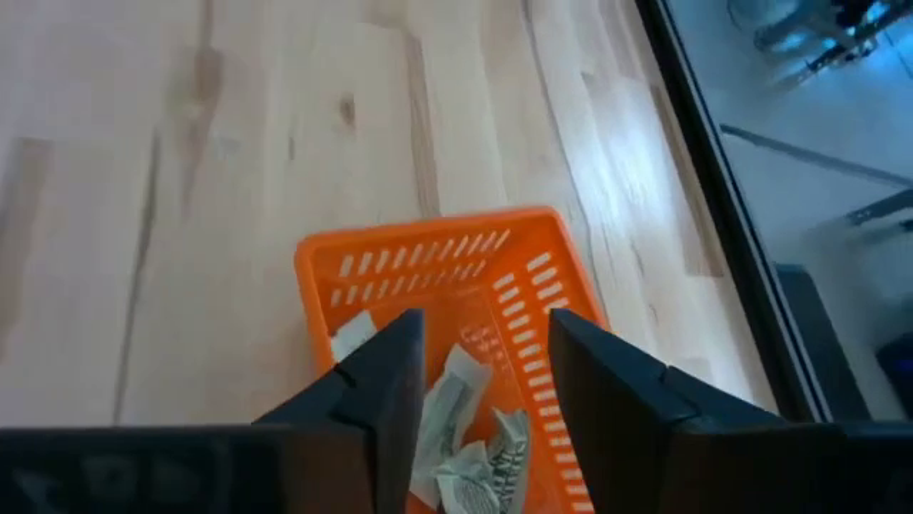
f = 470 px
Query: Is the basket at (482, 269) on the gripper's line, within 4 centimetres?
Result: yes
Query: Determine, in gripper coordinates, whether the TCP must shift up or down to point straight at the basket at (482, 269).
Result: down
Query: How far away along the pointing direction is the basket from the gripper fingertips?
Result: 10.6 centimetres
